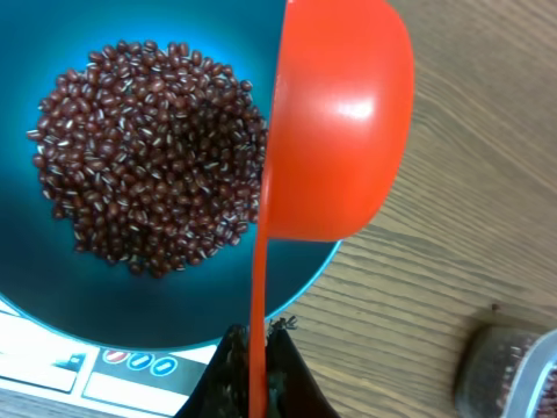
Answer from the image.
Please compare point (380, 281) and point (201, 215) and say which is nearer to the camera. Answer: point (201, 215)
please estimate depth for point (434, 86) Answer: 298 mm
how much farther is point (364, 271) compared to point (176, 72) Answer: 92 mm
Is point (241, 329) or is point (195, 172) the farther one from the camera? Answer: point (195, 172)
